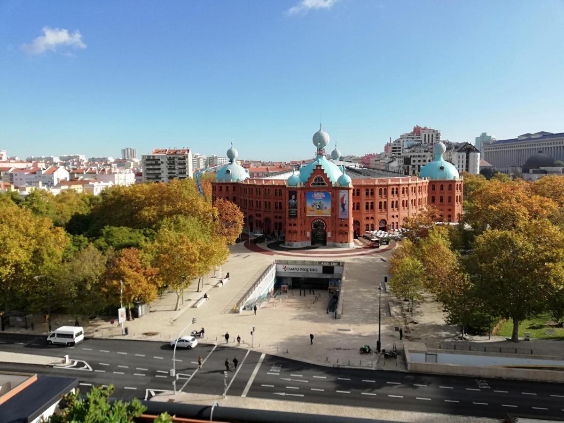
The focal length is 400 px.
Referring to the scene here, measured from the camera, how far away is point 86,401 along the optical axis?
2080cm

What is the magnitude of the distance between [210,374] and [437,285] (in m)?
23.6

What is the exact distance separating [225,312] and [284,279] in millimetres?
22202

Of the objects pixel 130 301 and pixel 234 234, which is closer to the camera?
pixel 130 301

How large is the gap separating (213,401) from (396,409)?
42.1 ft

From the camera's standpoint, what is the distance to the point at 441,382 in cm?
3152

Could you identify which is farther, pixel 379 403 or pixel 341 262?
pixel 341 262

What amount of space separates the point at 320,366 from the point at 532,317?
2044cm

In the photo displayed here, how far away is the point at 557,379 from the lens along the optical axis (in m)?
31.5

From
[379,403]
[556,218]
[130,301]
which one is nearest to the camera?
[379,403]

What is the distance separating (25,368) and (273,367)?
821 inches

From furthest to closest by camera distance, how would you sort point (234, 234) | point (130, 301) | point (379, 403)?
point (234, 234)
point (130, 301)
point (379, 403)

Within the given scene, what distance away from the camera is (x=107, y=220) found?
7844cm

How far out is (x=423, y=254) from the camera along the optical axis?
47.7 metres

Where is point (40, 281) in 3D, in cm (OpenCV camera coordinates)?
(-2651, 767, 4447)

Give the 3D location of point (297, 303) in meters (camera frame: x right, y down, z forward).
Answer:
(2.20, 12.83, 56.53)

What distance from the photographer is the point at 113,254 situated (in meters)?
48.2

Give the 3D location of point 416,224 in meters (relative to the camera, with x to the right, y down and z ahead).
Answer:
(20.15, 1.93, 60.59)

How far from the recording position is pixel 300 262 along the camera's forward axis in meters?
66.1

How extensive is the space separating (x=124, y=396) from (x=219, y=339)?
11.2 metres

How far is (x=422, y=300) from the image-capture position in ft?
150

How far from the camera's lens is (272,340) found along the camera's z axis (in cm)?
3934

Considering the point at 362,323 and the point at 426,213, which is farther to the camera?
the point at 426,213
